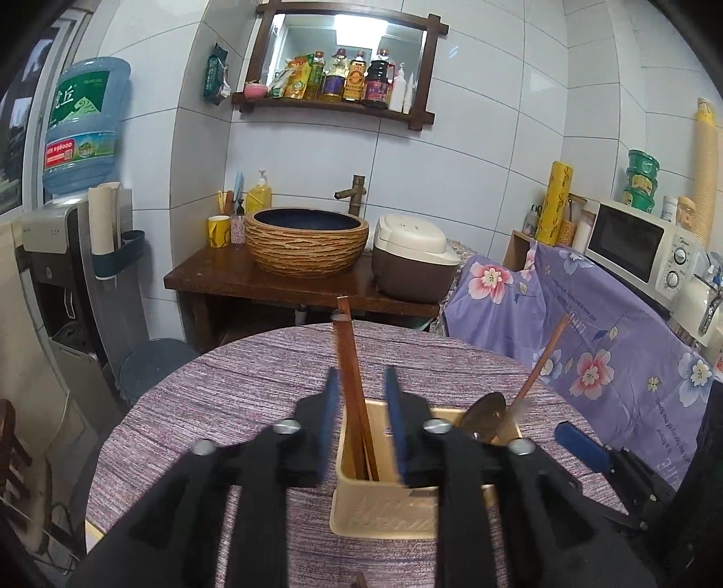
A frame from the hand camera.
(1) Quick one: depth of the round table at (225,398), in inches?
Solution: 13.7
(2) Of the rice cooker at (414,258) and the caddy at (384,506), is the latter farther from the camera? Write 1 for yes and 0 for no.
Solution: 0
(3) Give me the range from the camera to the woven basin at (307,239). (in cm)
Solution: 67.1
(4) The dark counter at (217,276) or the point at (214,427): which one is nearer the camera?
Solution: point at (214,427)
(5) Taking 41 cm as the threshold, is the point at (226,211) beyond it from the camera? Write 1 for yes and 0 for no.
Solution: 1
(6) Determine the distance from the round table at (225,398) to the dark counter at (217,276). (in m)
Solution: 0.460
